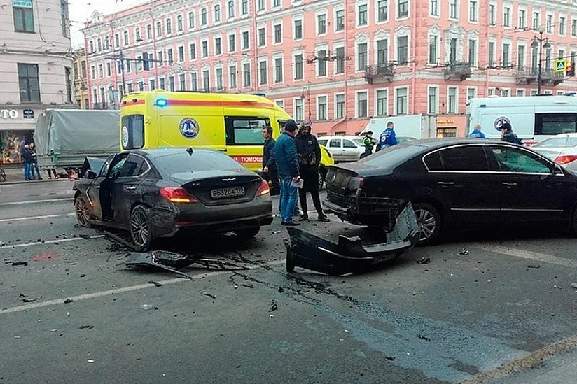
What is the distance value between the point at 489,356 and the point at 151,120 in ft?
33.4

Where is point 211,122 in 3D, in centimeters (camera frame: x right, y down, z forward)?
(-196, -179, 1323)

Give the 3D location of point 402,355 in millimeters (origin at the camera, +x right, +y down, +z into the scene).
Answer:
(861, 1240, 3956)

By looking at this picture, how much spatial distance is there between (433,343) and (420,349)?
0.58 ft

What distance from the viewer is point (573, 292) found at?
17.5 ft

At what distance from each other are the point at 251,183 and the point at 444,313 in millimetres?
3495

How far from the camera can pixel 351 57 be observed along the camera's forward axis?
149 ft

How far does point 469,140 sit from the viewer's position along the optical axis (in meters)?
7.75

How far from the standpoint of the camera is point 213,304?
202 inches

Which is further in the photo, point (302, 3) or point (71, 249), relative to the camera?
point (302, 3)

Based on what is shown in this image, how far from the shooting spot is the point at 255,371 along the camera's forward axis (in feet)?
12.2

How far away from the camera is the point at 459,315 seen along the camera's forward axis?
476cm

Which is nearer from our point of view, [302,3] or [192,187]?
[192,187]

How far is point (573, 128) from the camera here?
18734 mm

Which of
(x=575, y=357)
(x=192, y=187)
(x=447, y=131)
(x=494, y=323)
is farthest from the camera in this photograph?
(x=447, y=131)

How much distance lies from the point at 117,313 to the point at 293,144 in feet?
15.4

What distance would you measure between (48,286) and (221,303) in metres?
2.16

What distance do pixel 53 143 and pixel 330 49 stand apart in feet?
104

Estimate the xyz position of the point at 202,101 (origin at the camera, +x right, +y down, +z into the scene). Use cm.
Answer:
(-217, -230, 1311)

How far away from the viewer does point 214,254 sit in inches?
282

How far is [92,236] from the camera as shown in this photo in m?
8.60

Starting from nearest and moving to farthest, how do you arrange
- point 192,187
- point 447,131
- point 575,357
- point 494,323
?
1. point 575,357
2. point 494,323
3. point 192,187
4. point 447,131

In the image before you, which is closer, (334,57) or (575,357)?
(575,357)
